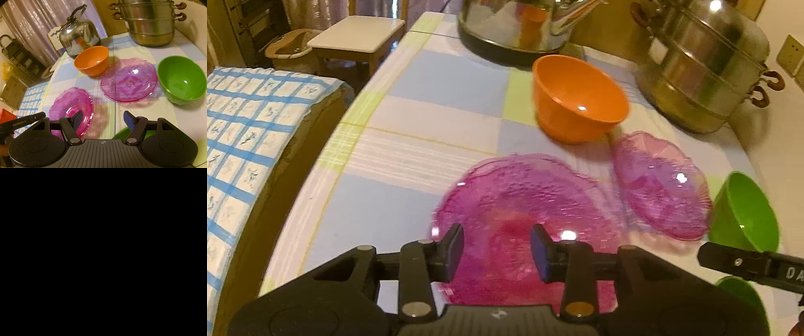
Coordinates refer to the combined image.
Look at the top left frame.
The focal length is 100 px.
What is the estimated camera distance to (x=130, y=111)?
0.256m

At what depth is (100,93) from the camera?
33.3 cm

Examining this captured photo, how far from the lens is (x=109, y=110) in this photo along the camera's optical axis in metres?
0.282

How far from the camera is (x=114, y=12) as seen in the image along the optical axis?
44.0cm

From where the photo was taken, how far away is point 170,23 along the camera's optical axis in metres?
0.256

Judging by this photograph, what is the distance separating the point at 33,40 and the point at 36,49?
0.224m

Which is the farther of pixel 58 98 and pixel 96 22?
pixel 96 22

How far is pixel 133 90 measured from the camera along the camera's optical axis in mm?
291

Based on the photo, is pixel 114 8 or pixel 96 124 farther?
pixel 114 8

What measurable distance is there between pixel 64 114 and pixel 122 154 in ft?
1.016

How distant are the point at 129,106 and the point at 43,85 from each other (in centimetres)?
114.4

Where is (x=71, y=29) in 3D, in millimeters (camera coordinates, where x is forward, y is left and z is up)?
(405, 159, 303)

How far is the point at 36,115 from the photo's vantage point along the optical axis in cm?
17.2

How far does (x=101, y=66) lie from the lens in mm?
330

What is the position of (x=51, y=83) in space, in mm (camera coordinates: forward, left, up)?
(485, 286, 28)

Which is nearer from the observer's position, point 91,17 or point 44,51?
point 91,17

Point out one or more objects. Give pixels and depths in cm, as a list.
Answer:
- bowl (92, 61): 42.8 cm
- table (161, 109): 22.0 cm
- kettle (79, 37): 42.7 cm

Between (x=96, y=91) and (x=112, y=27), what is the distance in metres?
0.458
